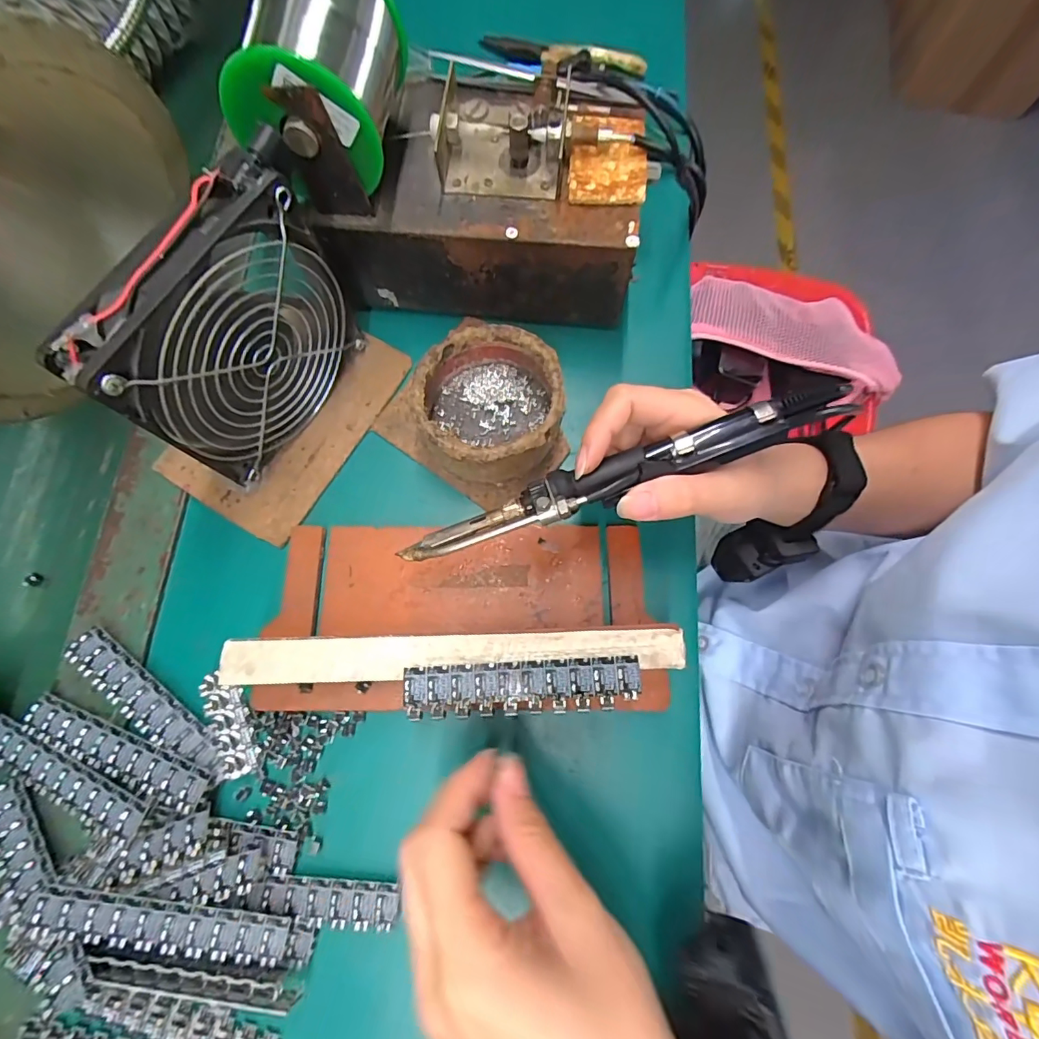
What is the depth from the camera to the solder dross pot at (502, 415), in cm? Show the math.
Edge pixels: (481, 321), (482, 483)
Real size across the view: about 9.4 cm
Size in pixels = sqrt((482 - 481)^2 + (483 - 321)^2) = 162 px
Focal length: about 490 px
Distance from the camera = focal length * real size / size in pixels = 490 * 9.4 / 162 = 28.4 cm
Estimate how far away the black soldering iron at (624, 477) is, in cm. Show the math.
Edge pixels: (397, 554), (847, 402)
Real size across the view: about 21.7 cm
Size in pixels = sqrt((847 - 397)^2 + (554 - 402)^2) = 475 px
Distance from the camera = focal length * real size / size in pixels = 490 * 21.7 / 475 = 22.4 cm
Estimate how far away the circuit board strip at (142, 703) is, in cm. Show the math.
Edge pixels: (75, 639), (218, 776)
Real size across the view: about 10.4 cm
Size in pixels = sqrt((218 - 75)^2 + (776 - 639)^2) = 198 px
Distance from the camera = focal length * real size / size in pixels = 490 * 10.4 / 198 = 25.7 cm
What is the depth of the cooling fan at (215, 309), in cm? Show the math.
Edge pixels: (277, 136), (52, 374)
Real size across the view: about 16.7 cm
Size in pixels = sqrt((277 - 52)^2 + (374 - 136)^2) = 328 px
Distance from the camera = focal length * real size / size in pixels = 490 * 16.7 / 328 = 24.9 cm
